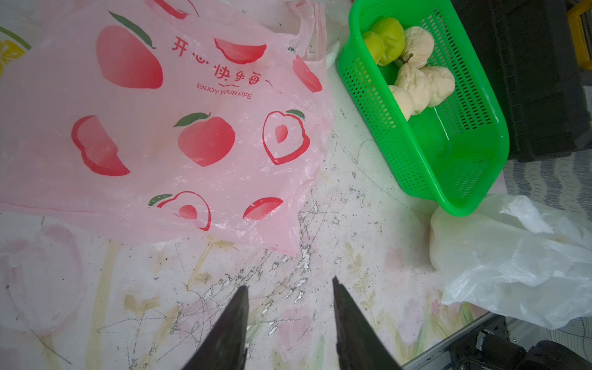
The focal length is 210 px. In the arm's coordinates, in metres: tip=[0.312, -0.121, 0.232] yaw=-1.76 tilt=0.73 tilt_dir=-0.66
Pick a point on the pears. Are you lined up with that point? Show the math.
Pears: at (416, 80)
Where the gripper would land if lowered straight down: (233, 244)
Offset right in the image ≈ 0.305 m
Offset up in the image ≈ 0.269 m
Image right, in the arm's axes = (cos(yaw), sin(yaw)) = (cos(-1.76), sin(-1.76)) = (-0.188, -0.982)
Image up, in the arm's axes = (-sin(yaw), cos(yaw)) = (0.982, -0.188)
Move = offset right * image right + offset up * image up = 0.305 * (-0.188, -0.982) + 0.269 * (0.982, -0.188) = (0.207, -0.350) m
New position = tip + move = (0.312, -0.121) + (0.207, -0.350) = (0.519, -0.471) m
Length of the move = sqrt(0.207^2 + (-0.350)^2) = 0.407 m
Lined up (within 0.02 m)? 0.407 >= 0.02, so no
